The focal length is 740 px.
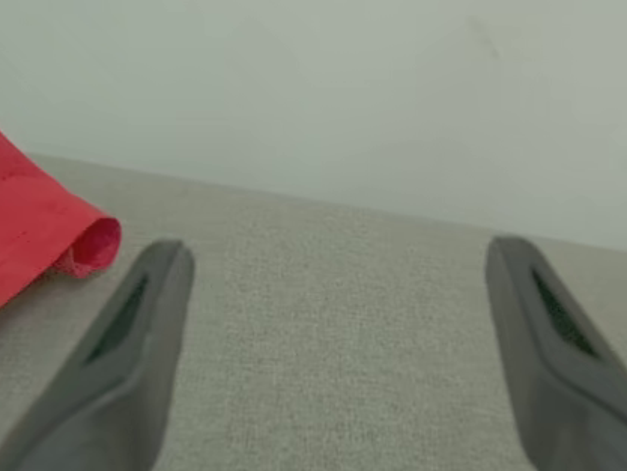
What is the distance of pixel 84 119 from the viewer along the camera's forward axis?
60.1 centimetres

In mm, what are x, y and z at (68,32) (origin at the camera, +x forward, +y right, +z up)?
(563, -192, 158)

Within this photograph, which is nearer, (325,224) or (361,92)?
(325,224)

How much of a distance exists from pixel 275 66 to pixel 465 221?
22.0cm

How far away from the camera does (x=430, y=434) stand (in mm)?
270

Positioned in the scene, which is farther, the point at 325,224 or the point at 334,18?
the point at 334,18

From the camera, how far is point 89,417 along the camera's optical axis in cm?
7.7

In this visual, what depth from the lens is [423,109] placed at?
0.60 metres

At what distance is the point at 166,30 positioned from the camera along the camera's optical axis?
1.852ft

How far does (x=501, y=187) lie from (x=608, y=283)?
0.25 m

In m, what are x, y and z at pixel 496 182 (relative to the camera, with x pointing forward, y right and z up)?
(0.641, 0.158, 0.046)

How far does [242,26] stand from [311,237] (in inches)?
9.78

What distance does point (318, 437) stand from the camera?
260mm

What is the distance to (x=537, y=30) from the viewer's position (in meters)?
0.57

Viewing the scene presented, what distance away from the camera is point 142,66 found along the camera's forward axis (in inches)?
22.78

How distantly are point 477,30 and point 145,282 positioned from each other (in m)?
0.53

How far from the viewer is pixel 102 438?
78 mm

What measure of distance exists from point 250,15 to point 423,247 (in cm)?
26.1

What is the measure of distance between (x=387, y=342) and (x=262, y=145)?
334 mm

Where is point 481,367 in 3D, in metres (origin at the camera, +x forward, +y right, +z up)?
(0.308, 0.068, -0.053)
